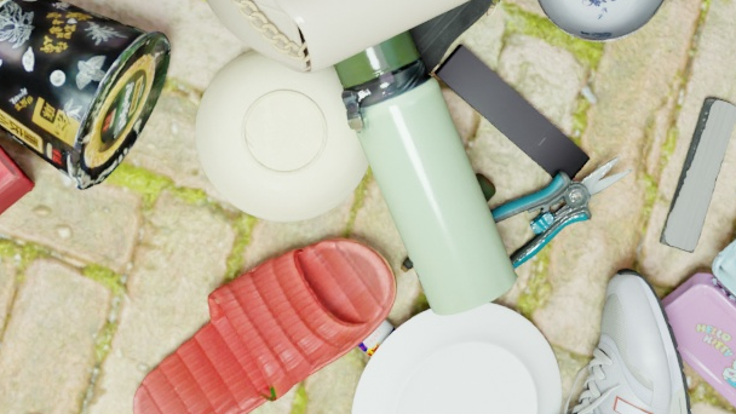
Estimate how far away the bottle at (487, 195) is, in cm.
94.3
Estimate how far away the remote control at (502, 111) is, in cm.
95.2
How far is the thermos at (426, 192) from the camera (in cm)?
87.7
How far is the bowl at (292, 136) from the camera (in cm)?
90.2
